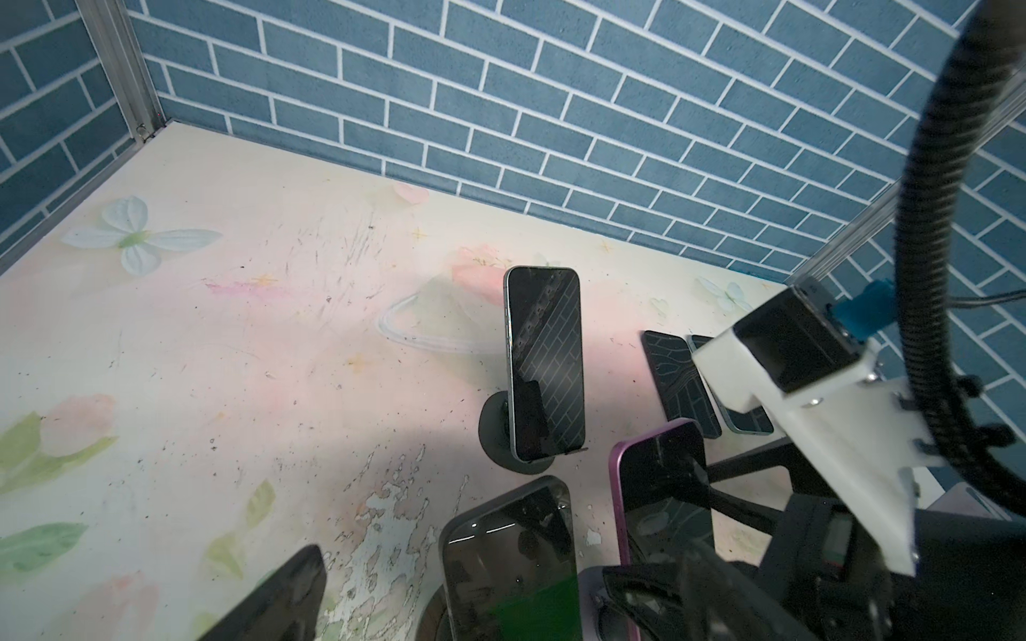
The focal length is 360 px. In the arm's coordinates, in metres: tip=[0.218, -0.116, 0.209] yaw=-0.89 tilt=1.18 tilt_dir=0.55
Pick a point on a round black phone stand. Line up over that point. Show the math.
Round black phone stand: at (493, 425)
Spot straight below the gripper: (399, 628)
Gap right in the picture ≈ 0.066 m
Gap up in the picture ≈ 0.154 m
Picture right, in the arm's axes = (cos(yaw), sin(yaw)) = (cos(-0.89), sin(-0.89)) = (0.629, -0.777)
Picture up, in the arm's axes = (-sin(yaw), cos(yaw)) = (0.777, 0.629)
Move = gap right · picture right + gap up · picture up = 0.066 · (0.629, -0.777) + 0.154 · (0.777, 0.629) = (0.161, 0.046) m
Target = tip + move = (0.218, -0.116) + (0.161, 0.046) = (0.379, -0.070) m
Distance to move = √(0.161² + 0.046²) = 0.167 m
Lined up to begin with (within 0.02 m)? 0.167 ≥ 0.02, so no
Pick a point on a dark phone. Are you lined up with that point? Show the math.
Dark phone: at (507, 544)
Spot straight below the gripper: (399, 628)
Gap right in the picture ≈ 0.032 m
Gap up in the picture ≈ 0.023 m
Picture right, in the arm's axes = (cos(yaw), sin(yaw)) = (cos(-0.89), sin(-0.89)) = (0.629, -0.777)
Picture up, in the arm's axes = (-sin(yaw), cos(yaw)) = (0.777, 0.629)
Move = gap right · picture right + gap up · picture up = 0.032 · (0.629, -0.777) + 0.023 · (0.777, 0.629) = (0.038, -0.010) m
Target = tip + move = (0.218, -0.116) + (0.038, -0.010) = (0.256, -0.126) m
Distance to move = √(0.038² + (-0.010)²) = 0.039 m
Lined up (within 0.02 m)? 0.039 ≥ 0.02, so no
